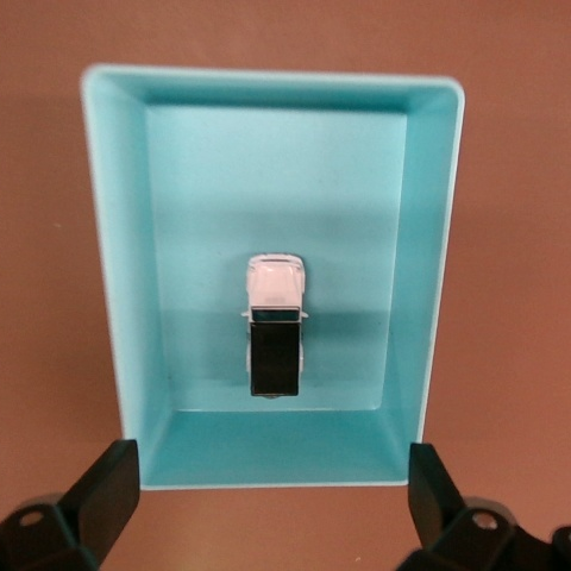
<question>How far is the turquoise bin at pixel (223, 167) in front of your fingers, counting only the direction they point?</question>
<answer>Roughly 24.8 centimetres.</answer>
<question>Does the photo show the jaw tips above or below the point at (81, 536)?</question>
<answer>In the photo, the jaw tips are above the point at (81, 536).</answer>
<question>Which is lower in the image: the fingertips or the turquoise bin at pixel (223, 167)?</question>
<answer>In the image, the fingertips appear lower than the turquoise bin at pixel (223, 167).</answer>
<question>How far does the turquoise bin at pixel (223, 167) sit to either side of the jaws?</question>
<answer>6.0 centimetres to the left, roughly.</answer>
